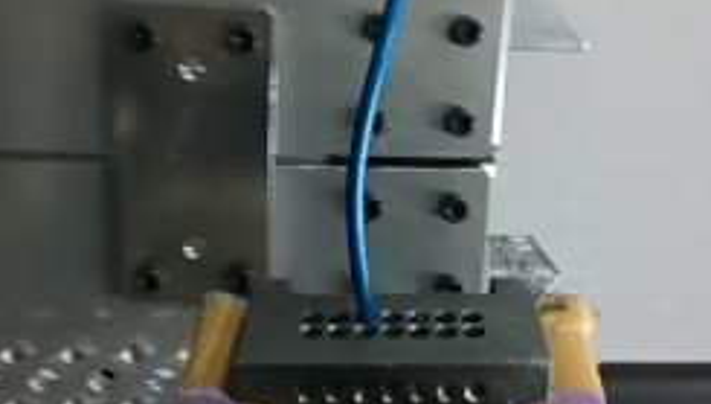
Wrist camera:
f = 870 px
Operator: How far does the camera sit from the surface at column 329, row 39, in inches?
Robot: 11.2 in
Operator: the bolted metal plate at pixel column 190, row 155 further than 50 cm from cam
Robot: no
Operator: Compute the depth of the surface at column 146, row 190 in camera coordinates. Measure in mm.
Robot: 289 mm
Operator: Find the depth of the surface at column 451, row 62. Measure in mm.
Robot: 287 mm
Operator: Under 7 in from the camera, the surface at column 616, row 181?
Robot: no
